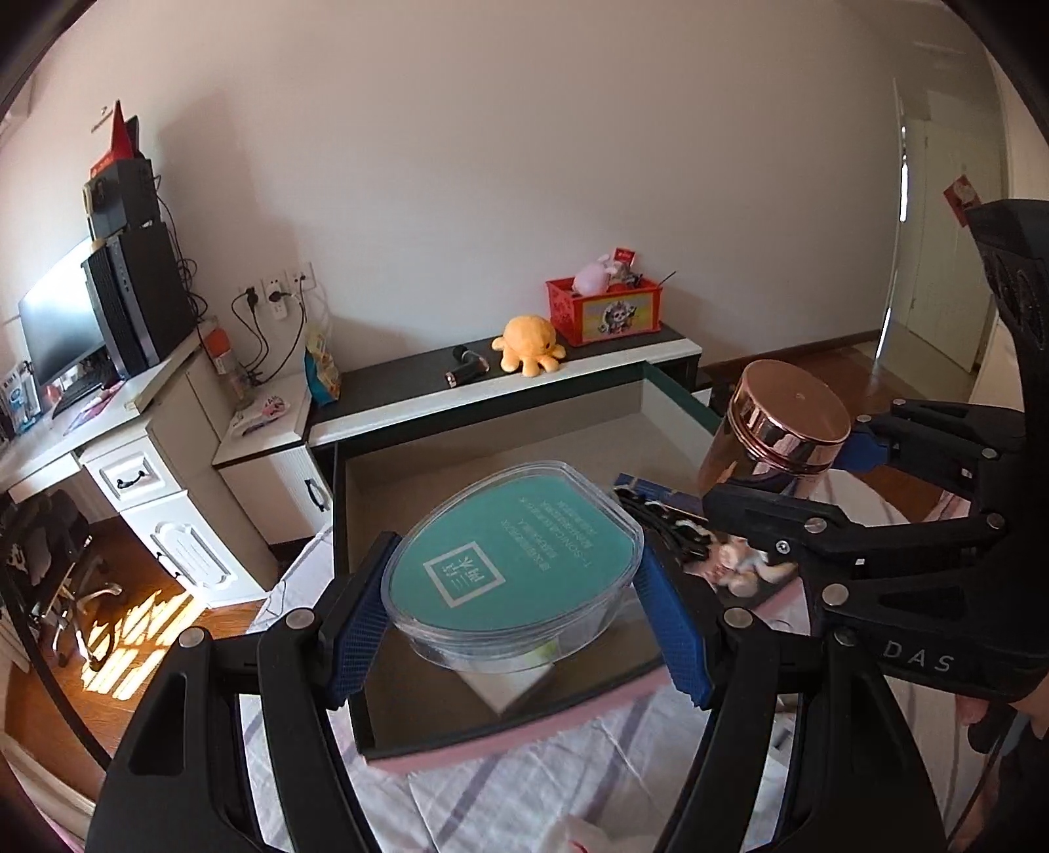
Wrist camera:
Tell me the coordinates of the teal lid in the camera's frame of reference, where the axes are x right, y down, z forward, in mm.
(-1, 33, 100)
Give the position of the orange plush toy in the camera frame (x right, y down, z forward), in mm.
(31, -247, 1086)
